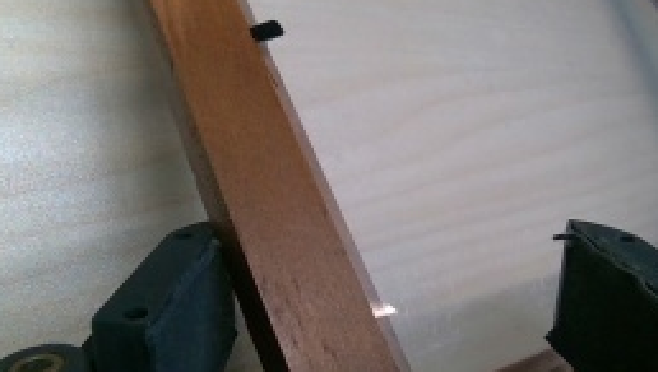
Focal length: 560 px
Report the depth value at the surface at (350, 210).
About 14 centimetres
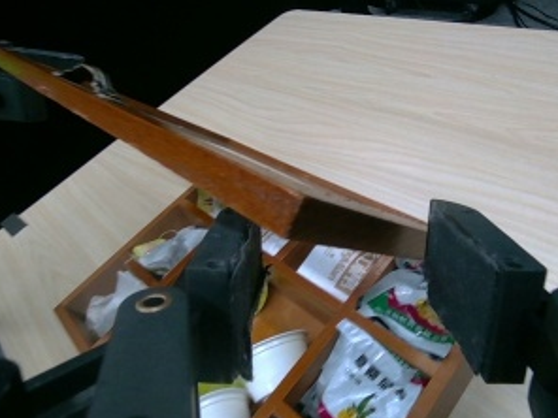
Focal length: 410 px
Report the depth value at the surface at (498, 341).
About 7 centimetres
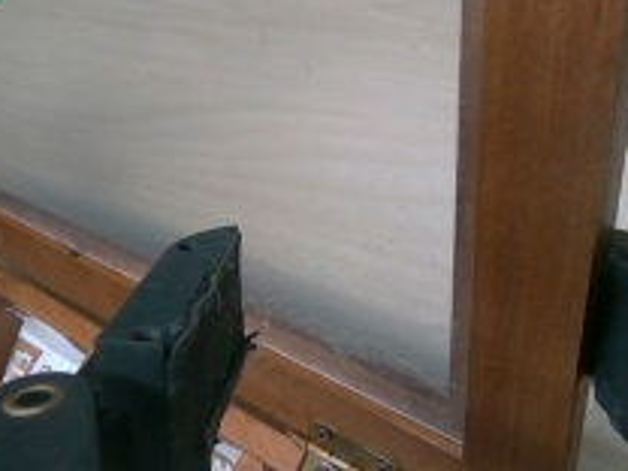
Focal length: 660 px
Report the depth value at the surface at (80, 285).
About 21 centimetres
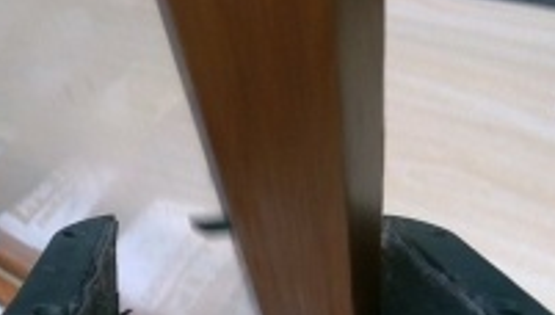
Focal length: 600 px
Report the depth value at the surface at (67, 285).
About 7 centimetres
